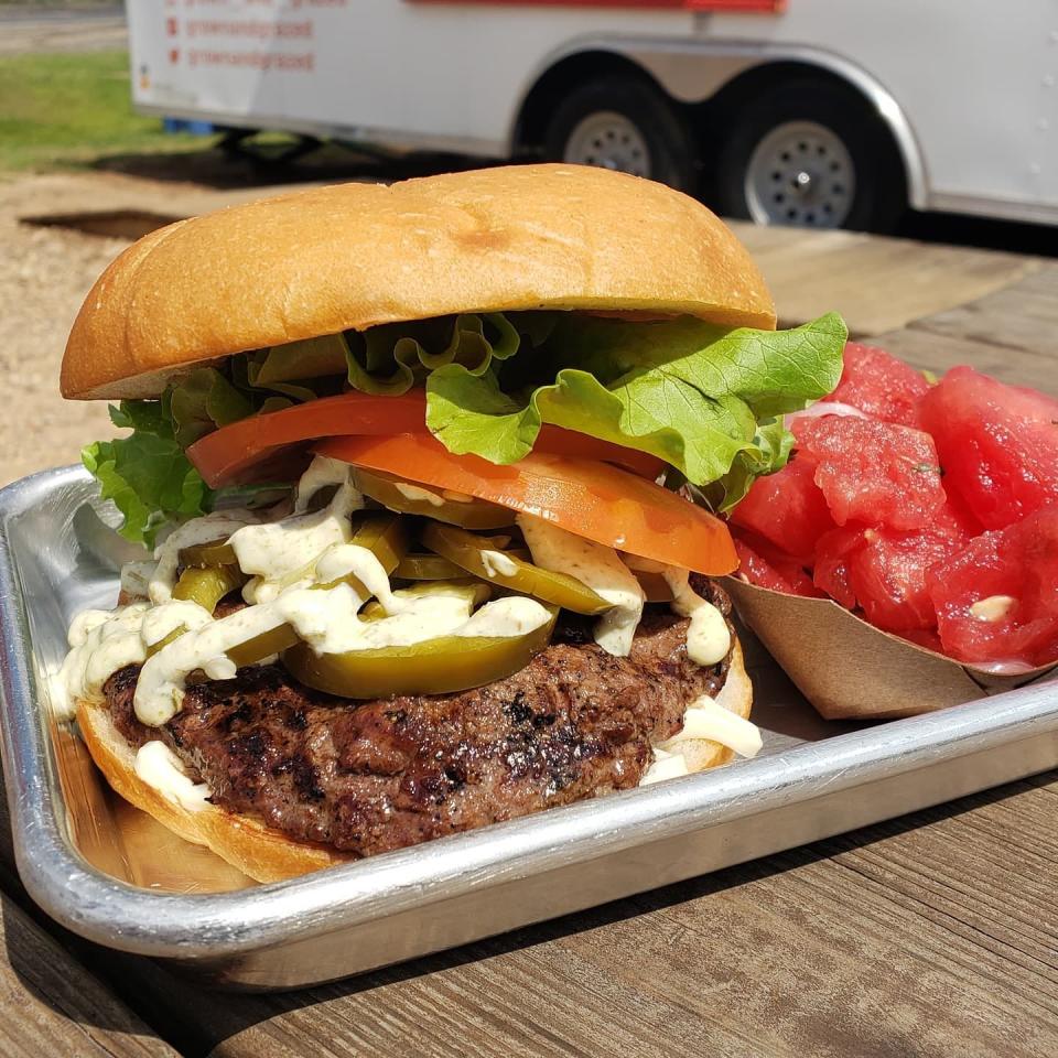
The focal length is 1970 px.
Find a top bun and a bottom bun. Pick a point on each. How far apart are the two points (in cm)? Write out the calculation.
Top bun: at (403, 265), depth ≈ 31.9 cm
Bottom bun: at (276, 845), depth ≈ 31.2 cm
Gap across the image ≈ 9.5 cm
Depth gap = 31.9 − 31.2 = 0.7 cm
Straight-line distance = √(gap across the image² + depth gap²) = √(9.5² + 0.7²) = 9.5 cm
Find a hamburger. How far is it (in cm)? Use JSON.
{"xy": [423, 507], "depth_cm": 33.4}
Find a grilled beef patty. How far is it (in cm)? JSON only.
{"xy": [434, 738], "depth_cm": 31.1}
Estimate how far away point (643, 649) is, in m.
0.343
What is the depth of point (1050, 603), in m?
0.342
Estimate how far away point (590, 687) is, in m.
0.326
